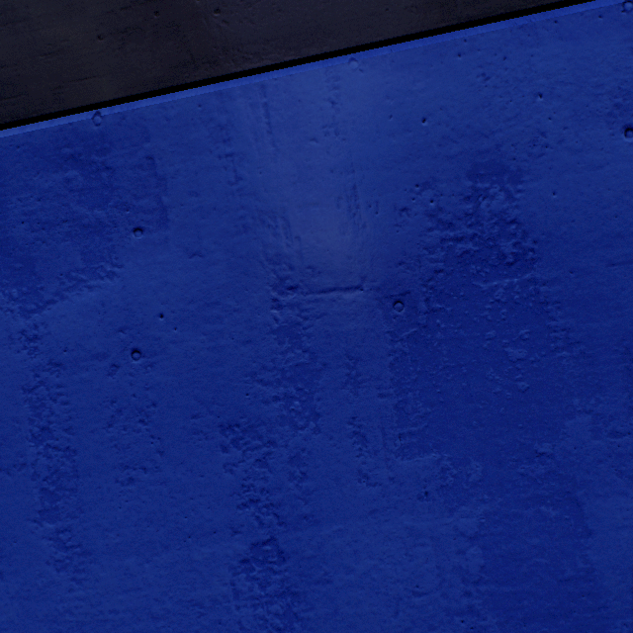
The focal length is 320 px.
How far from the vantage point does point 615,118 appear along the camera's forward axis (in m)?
1.18

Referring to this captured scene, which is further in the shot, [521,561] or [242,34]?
[242,34]

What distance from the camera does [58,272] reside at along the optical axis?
127 centimetres

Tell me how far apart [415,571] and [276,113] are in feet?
6.01

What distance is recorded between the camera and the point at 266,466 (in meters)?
1.22

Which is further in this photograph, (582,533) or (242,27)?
(242,27)

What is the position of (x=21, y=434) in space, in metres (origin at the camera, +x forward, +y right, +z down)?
(1.26, -1.18, 0.47)

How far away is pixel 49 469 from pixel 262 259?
1.19 metres

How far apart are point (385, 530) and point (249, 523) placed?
0.52 metres

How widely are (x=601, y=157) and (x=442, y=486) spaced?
137 cm

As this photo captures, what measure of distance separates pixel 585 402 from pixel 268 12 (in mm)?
1926

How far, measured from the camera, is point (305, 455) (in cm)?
121

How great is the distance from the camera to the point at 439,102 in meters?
1.21

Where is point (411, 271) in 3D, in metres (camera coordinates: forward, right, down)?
(1.21, 0.36, -0.17)

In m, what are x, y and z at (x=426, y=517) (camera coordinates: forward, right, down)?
(1.19, 0.41, 0.76)

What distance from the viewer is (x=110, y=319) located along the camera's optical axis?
1.26 meters

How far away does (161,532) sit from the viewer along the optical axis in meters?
1.23

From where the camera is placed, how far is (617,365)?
1.17m

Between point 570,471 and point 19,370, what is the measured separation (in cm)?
216

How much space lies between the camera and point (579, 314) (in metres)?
1.18
